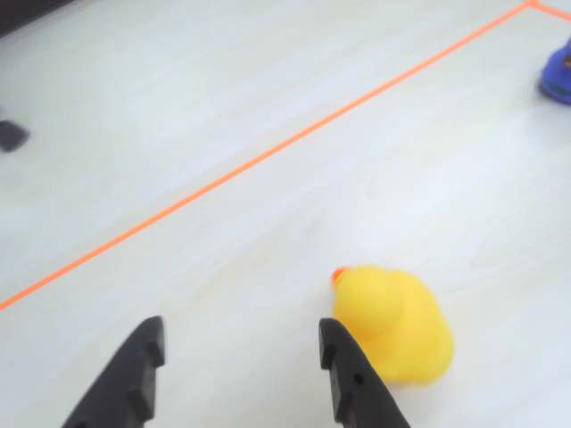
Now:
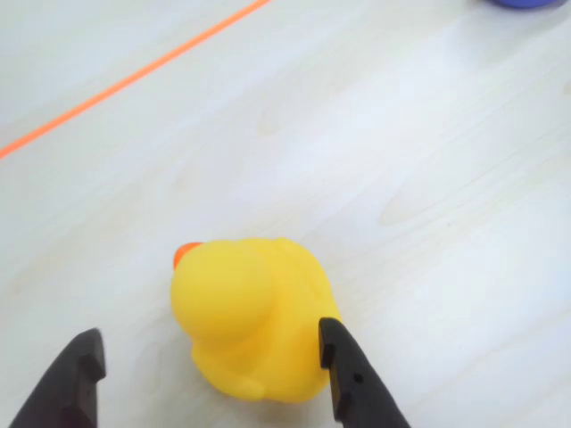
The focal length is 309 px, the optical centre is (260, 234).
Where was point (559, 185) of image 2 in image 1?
out of view
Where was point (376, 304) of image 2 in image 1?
[471, 345]
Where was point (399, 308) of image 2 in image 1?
[492, 348]
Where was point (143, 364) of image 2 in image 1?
[273, 384]
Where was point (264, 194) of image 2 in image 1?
[360, 251]
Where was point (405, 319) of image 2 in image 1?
[498, 358]
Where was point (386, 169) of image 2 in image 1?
[468, 230]
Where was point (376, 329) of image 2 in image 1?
[473, 366]
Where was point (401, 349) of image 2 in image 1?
[496, 383]
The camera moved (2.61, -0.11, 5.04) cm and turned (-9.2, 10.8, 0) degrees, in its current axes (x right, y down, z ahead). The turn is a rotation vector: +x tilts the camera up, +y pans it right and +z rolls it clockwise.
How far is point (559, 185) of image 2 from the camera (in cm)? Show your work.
Same point in image 1: out of view, so can't triangulate
Depth ≈ 14.9 cm
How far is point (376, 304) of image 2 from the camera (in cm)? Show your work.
Same point in image 1: (471, 345)
Lens distortion: small
Corrected for the turn = (471, 345) rotated by (9.2, -10.8, 0) degrees = (388, 284)
Disparity in y = 284 − 304 = -20 px
Pixels from centre = 284 − 234 = 50 px
Depth = (focal length × move down − pixels from centre × move ahead) / disparity = (309 × (-0.11) − 50 × 5.04) / (-20) = (-33.99 − 252) / (-20) = -285.99 / (-20) = 14.3 cm
